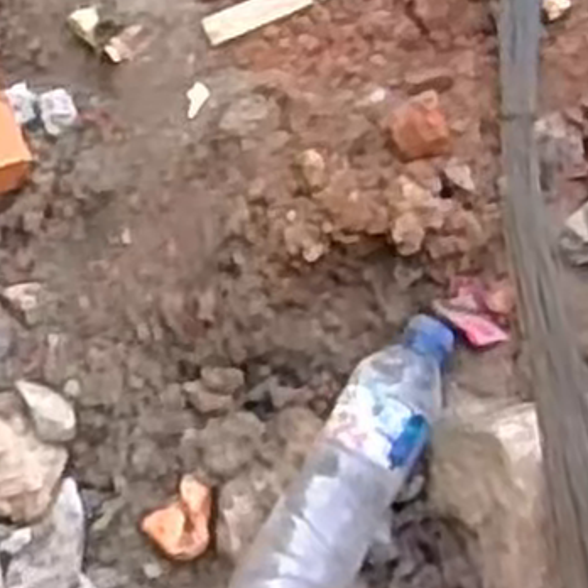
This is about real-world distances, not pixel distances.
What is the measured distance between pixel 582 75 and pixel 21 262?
44.8 cm

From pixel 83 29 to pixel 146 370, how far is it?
0.284 metres

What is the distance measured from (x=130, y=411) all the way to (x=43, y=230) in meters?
0.167

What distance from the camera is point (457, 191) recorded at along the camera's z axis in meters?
0.961

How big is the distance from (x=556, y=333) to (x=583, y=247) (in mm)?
86

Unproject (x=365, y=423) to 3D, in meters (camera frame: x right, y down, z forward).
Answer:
(0.046, 0.082, 0.863)

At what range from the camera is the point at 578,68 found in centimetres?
101.6

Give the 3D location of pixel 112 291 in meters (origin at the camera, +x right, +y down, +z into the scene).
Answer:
(-0.132, -0.003, 0.993)

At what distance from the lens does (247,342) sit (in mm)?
944

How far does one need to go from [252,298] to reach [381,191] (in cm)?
11.8

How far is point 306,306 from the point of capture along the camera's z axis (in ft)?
3.101

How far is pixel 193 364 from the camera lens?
947mm

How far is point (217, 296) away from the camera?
0.952 m

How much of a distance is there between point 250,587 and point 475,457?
16.5cm

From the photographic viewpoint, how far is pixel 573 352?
2.989 ft

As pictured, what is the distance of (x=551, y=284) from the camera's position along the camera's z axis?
910 millimetres

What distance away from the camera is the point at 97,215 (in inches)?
39.80

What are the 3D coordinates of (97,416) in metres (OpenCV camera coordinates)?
(-0.135, 0.084, 0.953)
